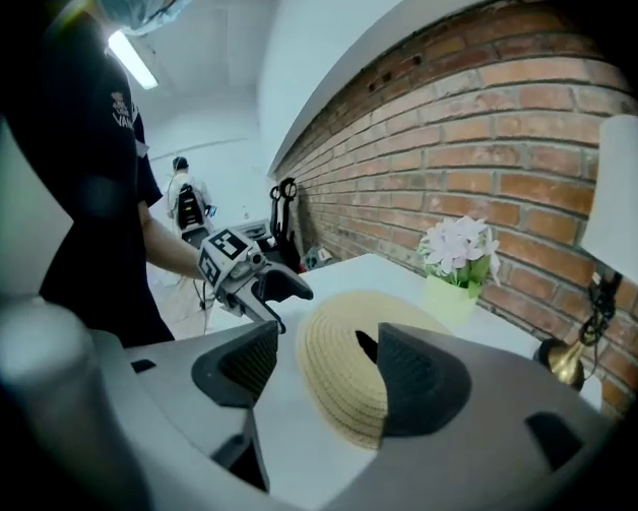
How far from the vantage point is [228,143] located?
1934mm

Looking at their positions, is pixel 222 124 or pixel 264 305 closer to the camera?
pixel 264 305

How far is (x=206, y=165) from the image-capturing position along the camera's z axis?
1.893m

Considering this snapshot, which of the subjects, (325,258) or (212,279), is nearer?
(212,279)

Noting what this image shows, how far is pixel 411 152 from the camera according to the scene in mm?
337

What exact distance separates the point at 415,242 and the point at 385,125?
1.270ft

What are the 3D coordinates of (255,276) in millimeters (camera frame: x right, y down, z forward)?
(-114, 39, 264)

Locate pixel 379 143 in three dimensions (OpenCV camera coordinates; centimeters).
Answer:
(20.3, -37.7, 42.6)

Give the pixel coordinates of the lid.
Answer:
(344, 365)

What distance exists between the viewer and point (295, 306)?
0.389 metres

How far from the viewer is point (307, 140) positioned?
919 millimetres

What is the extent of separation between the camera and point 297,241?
1.955 m

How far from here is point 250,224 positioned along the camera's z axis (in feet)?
7.130

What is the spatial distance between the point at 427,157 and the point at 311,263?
78.8cm

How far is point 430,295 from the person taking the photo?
30.0cm

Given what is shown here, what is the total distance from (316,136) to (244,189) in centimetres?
185.3

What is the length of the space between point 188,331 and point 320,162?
2022 millimetres

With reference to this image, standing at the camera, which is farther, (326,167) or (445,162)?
(326,167)
